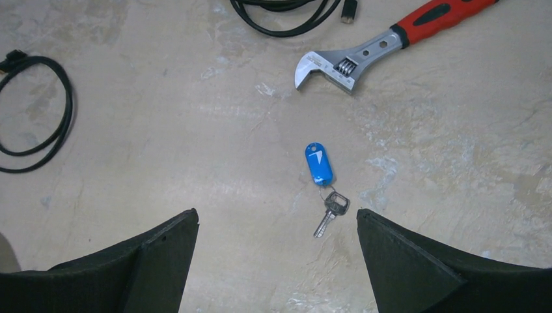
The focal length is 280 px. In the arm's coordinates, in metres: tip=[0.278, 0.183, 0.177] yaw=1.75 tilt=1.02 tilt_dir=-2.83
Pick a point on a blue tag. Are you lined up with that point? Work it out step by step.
Blue tag: at (315, 152)
Where the gripper would land if lowered vertically: (311, 212)
Offset right in the image ≈ 0.006 m
Offset up in the image ≈ 0.063 m
Image right, in the arm's axes = (cos(yaw), sin(yaw)) = (cos(1.75), sin(1.75)) = (-0.178, 0.984)
Image up, in the arm's axes = (-sin(yaw), cos(yaw)) = (-0.984, -0.178)
Move = offset right · image right + offset up · image up = 0.006 · (-0.178, 0.984) + 0.063 · (-0.984, -0.178) = (-0.063, -0.005) m
Target = tip + move = (0.278, 0.183) + (-0.063, -0.005) = (0.215, 0.178) m
Distance to move = √((-0.063)² + (-0.005)²) = 0.063 m
Lined up (within 0.02 m)? 0.063 ≥ 0.02, so no
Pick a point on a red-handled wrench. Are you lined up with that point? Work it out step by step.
Red-handled wrench: at (342, 64)
Where the gripper would land if lowered vertically: (311, 212)
Offset right in the image ≈ 0.039 m
Offset up in the image ≈ 0.159 m
Image right, in the arm's axes = (cos(yaw), sin(yaw)) = (cos(1.75), sin(1.75)) = (-0.178, 0.984)
Image up, in the arm's axes = (-sin(yaw), cos(yaw)) = (-0.984, -0.178)
Move = offset right · image right + offset up · image up = 0.039 · (-0.178, 0.984) + 0.159 · (-0.984, -0.178) = (-0.163, 0.010) m
Target = tip + move = (0.278, 0.183) + (-0.163, 0.010) = (0.115, 0.193) m
Distance to move = √((-0.163)² + 0.010²) = 0.163 m
Lined up (within 0.02 m)? 0.163 ≥ 0.02, so no
